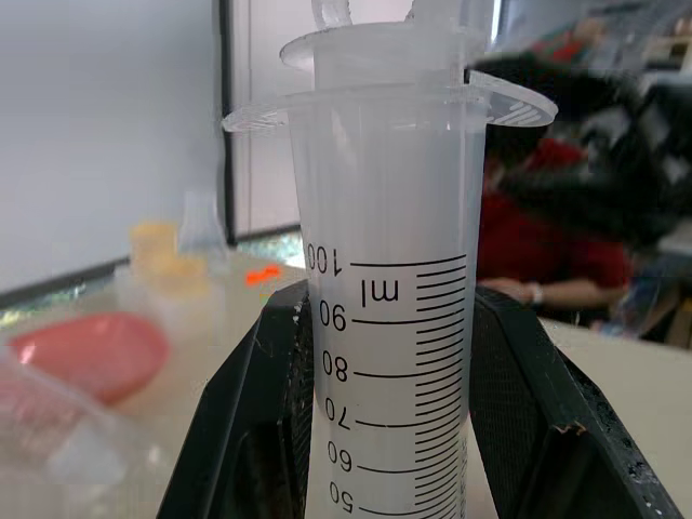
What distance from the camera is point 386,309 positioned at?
75 millimetres

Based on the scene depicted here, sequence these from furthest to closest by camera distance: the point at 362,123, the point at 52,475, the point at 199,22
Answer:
the point at 199,22
the point at 52,475
the point at 362,123

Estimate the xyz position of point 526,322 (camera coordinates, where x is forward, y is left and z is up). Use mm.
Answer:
(74, -31, -11)

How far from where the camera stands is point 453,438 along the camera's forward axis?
0.292ft

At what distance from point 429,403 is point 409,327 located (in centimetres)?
1.8

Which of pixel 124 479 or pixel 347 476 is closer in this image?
pixel 347 476

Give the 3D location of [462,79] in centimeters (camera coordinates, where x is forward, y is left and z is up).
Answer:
(7.6, -2.1, 3.3)

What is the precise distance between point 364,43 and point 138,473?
340 mm

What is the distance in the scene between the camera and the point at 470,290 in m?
0.083

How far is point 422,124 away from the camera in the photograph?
0.070 meters

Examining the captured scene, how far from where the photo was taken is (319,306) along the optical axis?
8.3 cm

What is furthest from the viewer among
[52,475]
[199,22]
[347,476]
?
[199,22]

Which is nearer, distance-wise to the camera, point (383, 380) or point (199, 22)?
point (383, 380)

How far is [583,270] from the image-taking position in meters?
0.944

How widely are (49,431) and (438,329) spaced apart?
352 mm

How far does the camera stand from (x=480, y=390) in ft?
0.273

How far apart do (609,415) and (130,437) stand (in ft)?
1.197

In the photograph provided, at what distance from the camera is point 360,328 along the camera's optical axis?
0.078m

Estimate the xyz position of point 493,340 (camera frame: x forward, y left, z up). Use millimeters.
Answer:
(77, -27, -14)

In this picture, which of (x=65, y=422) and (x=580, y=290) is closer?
(x=65, y=422)

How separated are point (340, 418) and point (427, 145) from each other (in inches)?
2.22

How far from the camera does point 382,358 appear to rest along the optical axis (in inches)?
3.09

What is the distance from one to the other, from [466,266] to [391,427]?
1.35 inches
